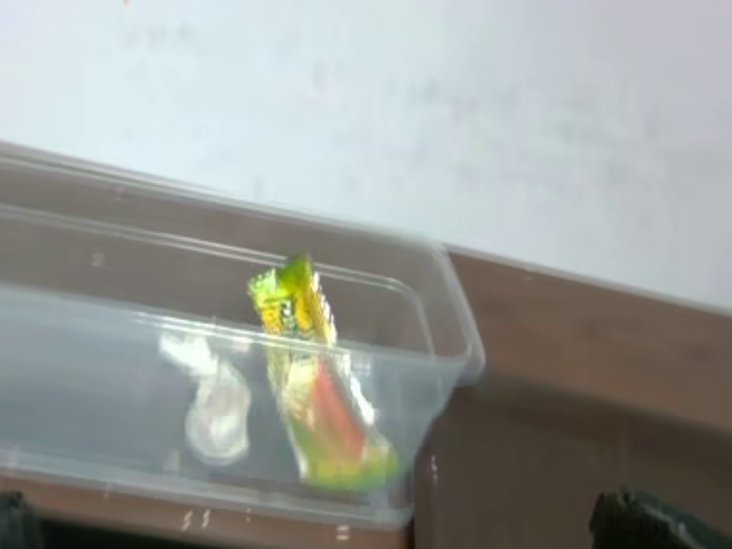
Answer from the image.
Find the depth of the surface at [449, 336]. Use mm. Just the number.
313
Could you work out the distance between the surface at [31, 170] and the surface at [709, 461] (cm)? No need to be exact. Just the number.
48
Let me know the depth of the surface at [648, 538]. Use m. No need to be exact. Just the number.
0.08
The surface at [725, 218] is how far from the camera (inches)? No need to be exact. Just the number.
25
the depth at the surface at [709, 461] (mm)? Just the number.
444
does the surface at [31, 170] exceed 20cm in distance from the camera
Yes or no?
yes
